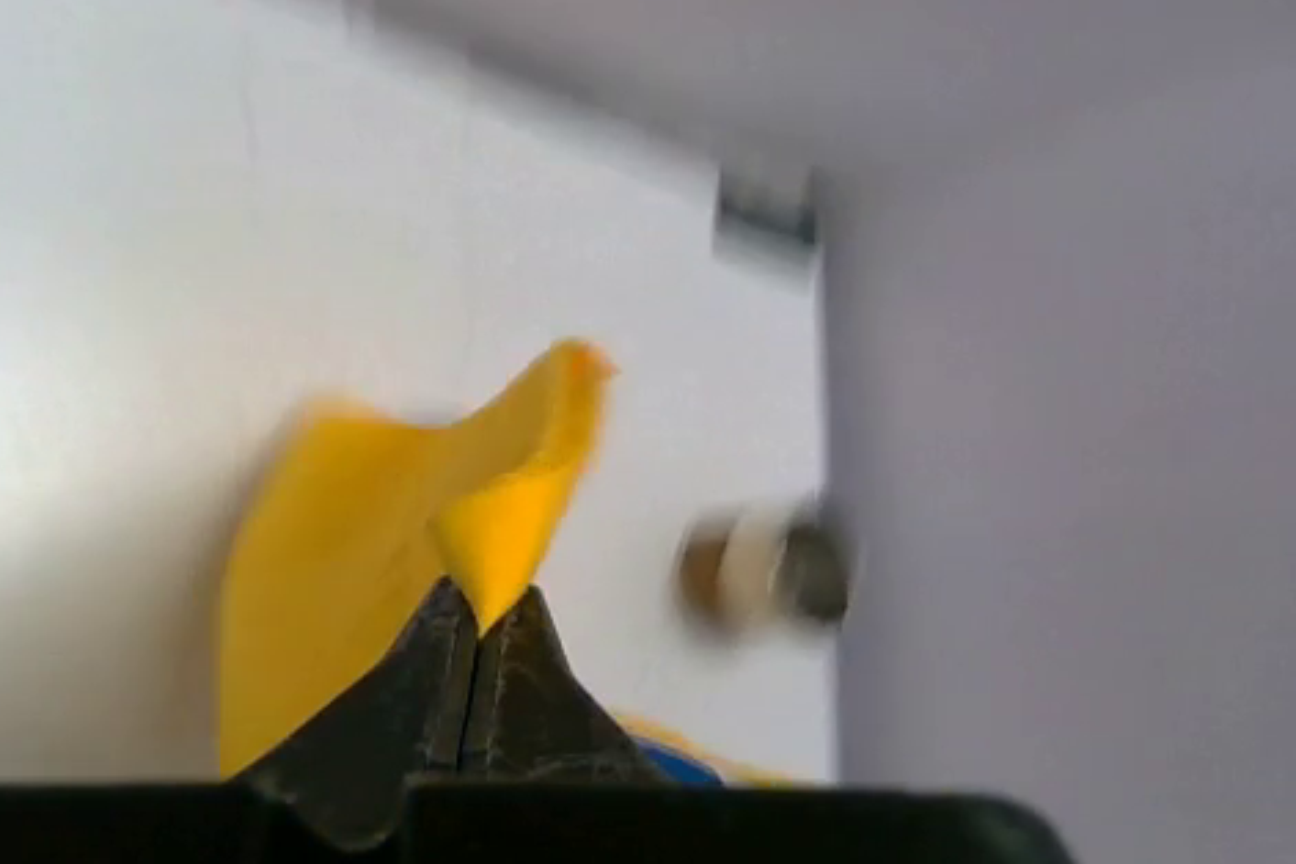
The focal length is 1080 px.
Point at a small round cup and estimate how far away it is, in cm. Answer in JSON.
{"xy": [766, 570], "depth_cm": 60.8}
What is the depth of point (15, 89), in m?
0.440
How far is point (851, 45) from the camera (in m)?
0.594
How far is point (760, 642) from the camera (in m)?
0.708
